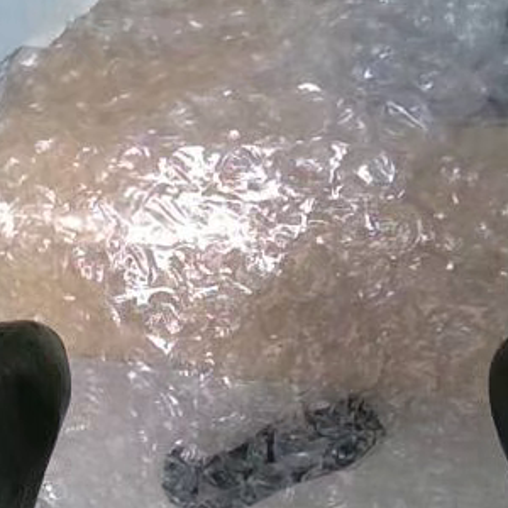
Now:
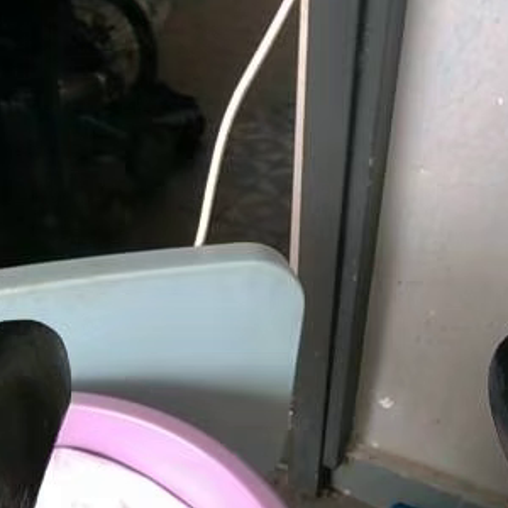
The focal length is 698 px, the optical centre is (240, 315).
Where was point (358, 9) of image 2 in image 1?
out of view
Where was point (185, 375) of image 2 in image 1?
out of view
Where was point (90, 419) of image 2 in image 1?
out of view
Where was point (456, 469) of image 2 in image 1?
hidden
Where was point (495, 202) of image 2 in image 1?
hidden
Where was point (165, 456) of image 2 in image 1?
out of view
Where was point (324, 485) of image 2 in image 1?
out of view
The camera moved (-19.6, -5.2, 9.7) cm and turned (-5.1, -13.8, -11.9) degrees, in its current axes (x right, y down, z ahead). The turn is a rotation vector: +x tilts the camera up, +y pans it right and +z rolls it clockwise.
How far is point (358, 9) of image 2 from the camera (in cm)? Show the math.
Same point in image 1: out of view, so can't triangulate
Depth ≈ 63.1 cm
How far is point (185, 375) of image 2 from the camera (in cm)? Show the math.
Same point in image 1: out of view, so can't triangulate
Depth ≈ 43.0 cm
